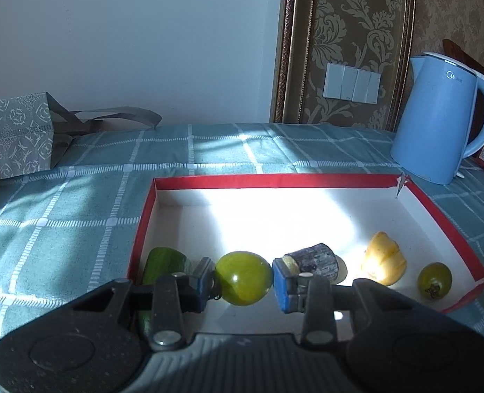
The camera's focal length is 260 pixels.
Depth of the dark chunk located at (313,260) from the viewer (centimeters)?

17.4 centimeters

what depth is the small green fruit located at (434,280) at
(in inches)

6.6 inches

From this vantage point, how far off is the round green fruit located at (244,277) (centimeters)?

12.9 centimeters

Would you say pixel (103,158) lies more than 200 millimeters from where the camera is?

yes

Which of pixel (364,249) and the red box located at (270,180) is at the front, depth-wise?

pixel (364,249)

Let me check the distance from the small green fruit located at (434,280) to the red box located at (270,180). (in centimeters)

19.6 centimeters

